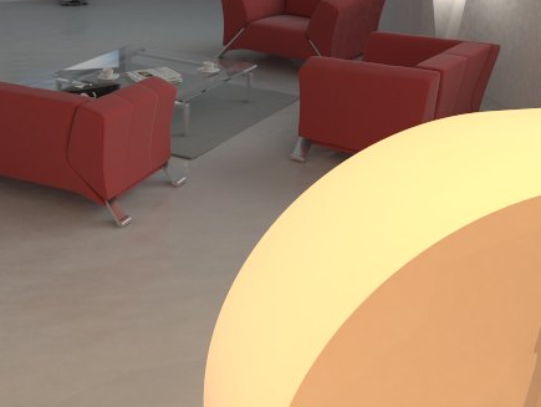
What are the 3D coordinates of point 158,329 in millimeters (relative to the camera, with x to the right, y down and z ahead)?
(-533, 596, 5284)

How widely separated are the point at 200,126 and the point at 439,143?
5.37 m

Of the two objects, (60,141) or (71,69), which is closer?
(60,141)

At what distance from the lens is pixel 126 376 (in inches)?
192

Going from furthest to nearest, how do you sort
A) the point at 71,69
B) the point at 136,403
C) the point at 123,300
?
the point at 71,69, the point at 123,300, the point at 136,403

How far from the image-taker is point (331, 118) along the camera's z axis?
733 centimetres

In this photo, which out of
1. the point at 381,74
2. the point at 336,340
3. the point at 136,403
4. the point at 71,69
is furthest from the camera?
the point at 71,69

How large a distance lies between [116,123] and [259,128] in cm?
204

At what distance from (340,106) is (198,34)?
364cm

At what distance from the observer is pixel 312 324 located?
2.48 meters

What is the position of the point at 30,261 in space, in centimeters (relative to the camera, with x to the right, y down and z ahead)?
(-128, 32, 586)

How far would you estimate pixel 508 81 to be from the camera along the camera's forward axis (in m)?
8.69

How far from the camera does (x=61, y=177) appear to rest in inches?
251

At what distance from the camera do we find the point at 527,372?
8.51 feet

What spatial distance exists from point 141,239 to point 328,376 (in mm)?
3853

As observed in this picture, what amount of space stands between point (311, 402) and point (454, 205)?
1.72ft

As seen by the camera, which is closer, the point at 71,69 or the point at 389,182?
the point at 389,182

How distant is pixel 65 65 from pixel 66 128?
3.40 m

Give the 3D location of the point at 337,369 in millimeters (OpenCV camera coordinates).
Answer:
(140, 351, 2436)

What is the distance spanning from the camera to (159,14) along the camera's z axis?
1128 cm

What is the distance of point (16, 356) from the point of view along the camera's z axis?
497 centimetres

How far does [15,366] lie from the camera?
16.1ft

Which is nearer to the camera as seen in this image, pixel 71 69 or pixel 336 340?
pixel 336 340
